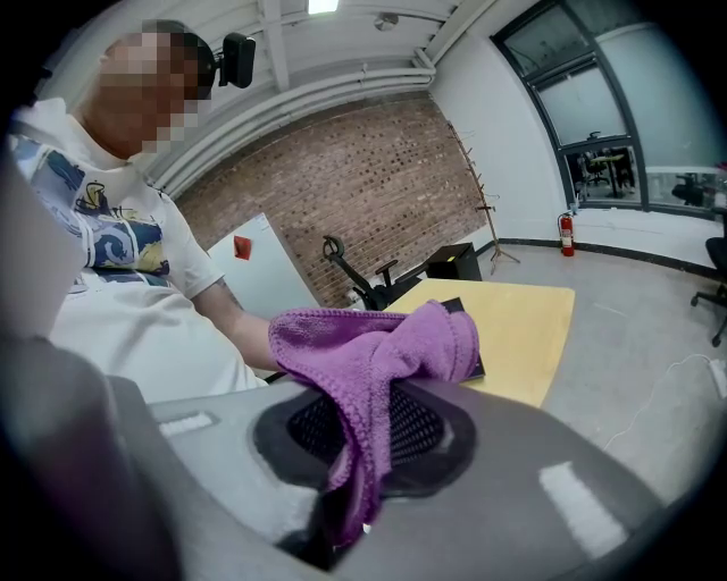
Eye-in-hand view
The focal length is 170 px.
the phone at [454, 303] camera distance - 37.9 cm.
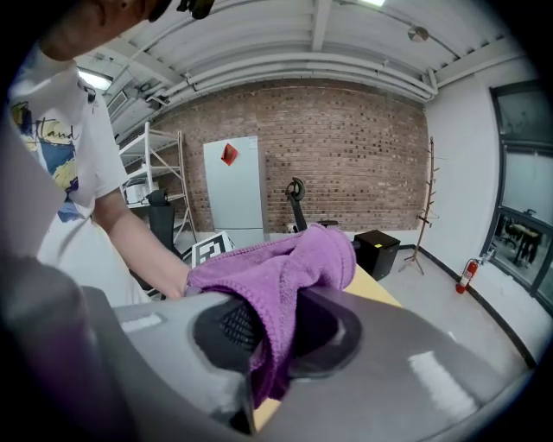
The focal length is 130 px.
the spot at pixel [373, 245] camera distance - 113.2 cm.
